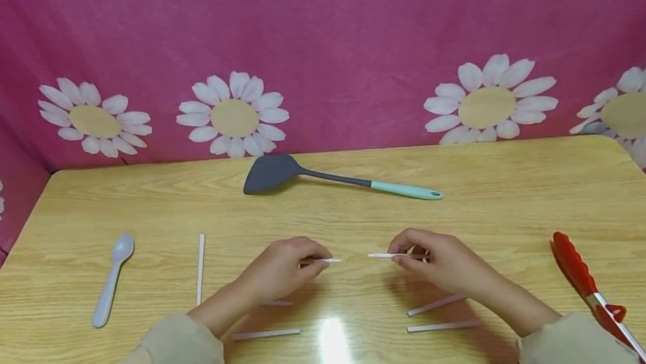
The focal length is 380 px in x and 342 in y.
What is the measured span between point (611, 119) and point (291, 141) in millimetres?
505

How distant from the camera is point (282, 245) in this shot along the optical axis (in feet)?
1.380

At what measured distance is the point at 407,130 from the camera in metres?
0.681

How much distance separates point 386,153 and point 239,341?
41.9cm

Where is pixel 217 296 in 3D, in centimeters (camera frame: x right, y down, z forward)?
(-11.1, 13.5, 38.9)

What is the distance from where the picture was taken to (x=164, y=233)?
578 millimetres

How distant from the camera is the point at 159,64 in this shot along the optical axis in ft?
1.740

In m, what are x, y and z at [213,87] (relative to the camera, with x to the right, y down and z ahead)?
(-0.170, -0.164, 0.585)

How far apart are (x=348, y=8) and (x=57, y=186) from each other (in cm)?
59.6

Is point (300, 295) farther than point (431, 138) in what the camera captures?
No

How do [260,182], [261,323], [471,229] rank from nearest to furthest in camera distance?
[261,323] → [471,229] → [260,182]

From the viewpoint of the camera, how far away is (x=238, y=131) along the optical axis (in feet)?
2.145

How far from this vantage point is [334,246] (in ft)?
1.844

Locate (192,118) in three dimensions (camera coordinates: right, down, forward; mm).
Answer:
(-217, -118, 617)

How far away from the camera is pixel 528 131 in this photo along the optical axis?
69.3 centimetres

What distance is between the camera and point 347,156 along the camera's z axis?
0.689 m

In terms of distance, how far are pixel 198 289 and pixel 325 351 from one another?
0.630 feet

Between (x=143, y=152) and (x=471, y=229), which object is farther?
(x=143, y=152)

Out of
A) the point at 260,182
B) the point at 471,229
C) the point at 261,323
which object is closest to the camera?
the point at 261,323

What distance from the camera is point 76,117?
0.565 m

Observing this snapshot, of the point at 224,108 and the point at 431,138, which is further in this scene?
the point at 431,138

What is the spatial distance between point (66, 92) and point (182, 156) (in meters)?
0.218

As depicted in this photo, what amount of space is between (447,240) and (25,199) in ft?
2.161
